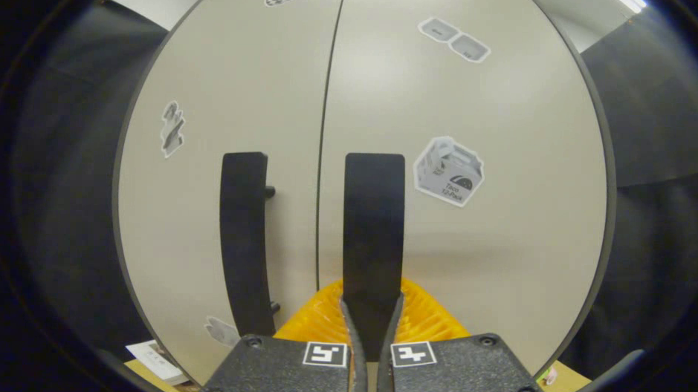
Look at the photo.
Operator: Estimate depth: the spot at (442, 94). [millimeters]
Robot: 146 mm
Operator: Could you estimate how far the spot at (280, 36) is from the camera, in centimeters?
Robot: 16.6 cm
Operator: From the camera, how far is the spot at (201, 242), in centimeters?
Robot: 16.9 cm
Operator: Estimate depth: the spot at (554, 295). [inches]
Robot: 5.0 in
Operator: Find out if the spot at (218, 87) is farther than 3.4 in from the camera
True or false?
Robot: true
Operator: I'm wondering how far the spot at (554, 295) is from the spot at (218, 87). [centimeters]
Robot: 36.2 cm
